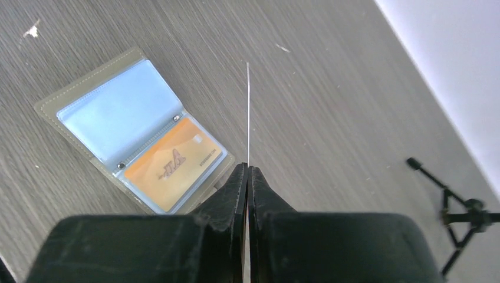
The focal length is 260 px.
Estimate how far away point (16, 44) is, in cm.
22.9
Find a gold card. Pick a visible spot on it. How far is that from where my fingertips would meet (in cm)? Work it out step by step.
Where the fingertips would meet: pixel (246, 171), depth: about 14.9 cm
Gold card: pixel (165, 171), depth: about 24.8 cm
Forward = object depth - fingertip depth = 24.8 - 14.9 = 9.9 cm
Right of the fingertips: about -8.0 cm
Down from the fingertips: about 1.1 cm
Distance = sqrt(forward^2 + right^2 + down^2) = sqrt(9.9^2 + (-8.0)^2 + 1.1^2) = 12.8 cm
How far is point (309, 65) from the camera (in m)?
0.397
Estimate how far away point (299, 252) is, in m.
0.031
